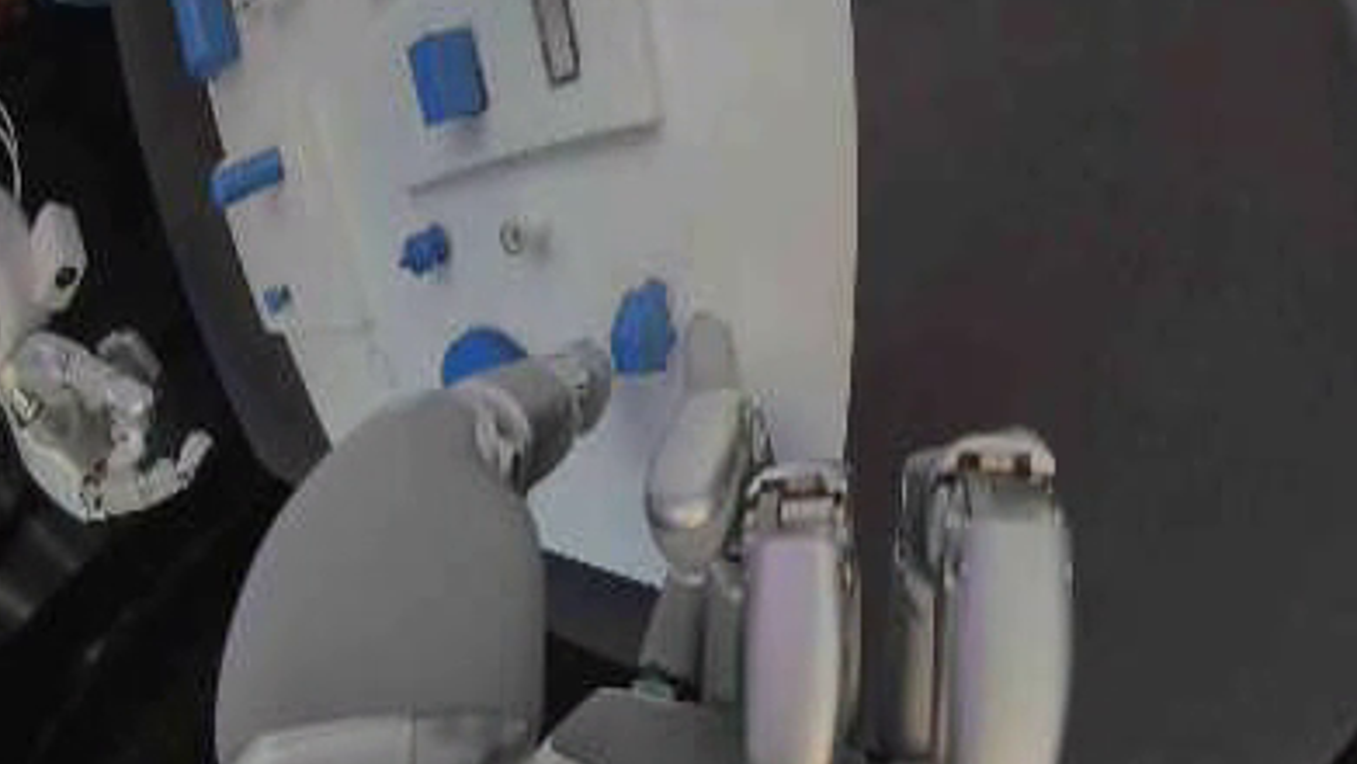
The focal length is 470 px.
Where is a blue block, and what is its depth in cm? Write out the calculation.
Location: (445, 67)
Opposite edges: (437, 33), (457, 117)
Size in pixels = √((457 − 437)² + (117 − 33)²) = 86 px
Actual size ≈ 2.3 cm
Depth = focal length × actual size / size in pixels = 470 × 2.3 / 86 = 12.6 cm
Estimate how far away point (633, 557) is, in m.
0.221
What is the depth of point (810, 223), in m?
0.115
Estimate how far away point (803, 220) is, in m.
0.115
